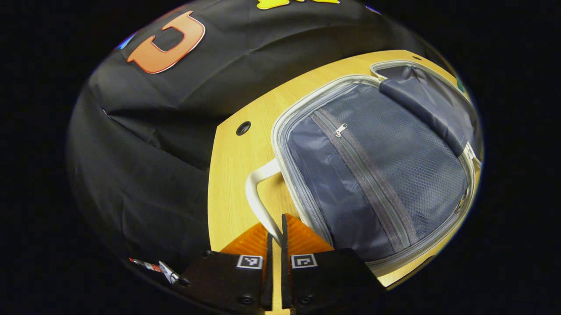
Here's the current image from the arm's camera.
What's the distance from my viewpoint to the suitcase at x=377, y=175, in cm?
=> 12.8 centimeters
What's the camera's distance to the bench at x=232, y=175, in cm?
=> 29.2 centimeters
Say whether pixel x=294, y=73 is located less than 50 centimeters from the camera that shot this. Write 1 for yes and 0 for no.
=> 1
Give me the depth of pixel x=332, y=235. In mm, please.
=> 128 millimeters
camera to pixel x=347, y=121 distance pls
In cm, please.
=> 17.6 centimeters
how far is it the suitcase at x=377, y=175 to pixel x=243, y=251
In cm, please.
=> 15.5 centimeters
